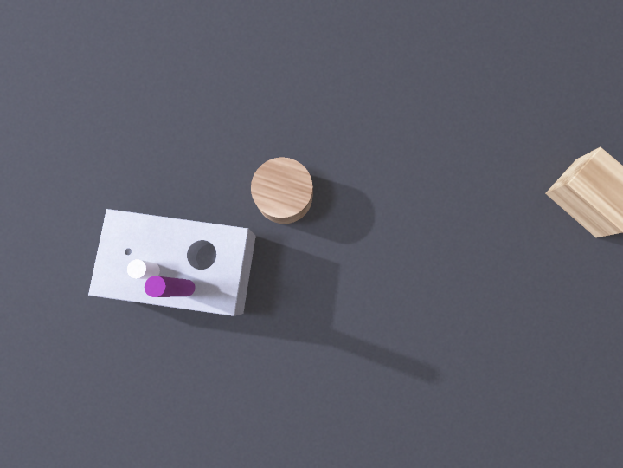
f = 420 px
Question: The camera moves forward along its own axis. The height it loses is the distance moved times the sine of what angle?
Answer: 82 degrees

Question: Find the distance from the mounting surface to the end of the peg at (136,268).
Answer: 23 mm

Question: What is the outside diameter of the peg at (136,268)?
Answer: 11 mm

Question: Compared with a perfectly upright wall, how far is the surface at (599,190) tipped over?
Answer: 90 degrees

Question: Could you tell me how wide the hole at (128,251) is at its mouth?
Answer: 5 mm

